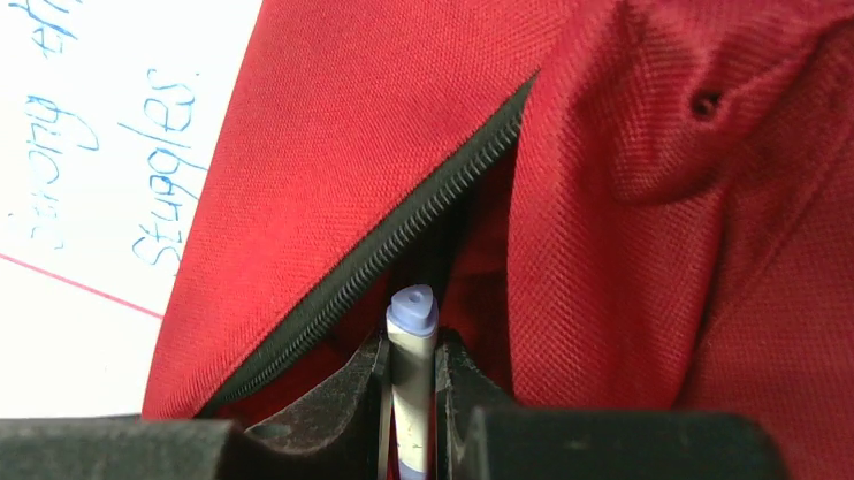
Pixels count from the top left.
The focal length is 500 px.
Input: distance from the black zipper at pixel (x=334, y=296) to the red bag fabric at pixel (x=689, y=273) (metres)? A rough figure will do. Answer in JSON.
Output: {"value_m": 0.07}
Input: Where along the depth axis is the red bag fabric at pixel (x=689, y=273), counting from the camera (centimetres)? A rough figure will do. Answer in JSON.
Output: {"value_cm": 9}
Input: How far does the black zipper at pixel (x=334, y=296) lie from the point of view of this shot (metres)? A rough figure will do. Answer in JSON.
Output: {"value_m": 0.10}
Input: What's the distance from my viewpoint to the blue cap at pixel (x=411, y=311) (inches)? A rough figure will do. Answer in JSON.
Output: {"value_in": 5}
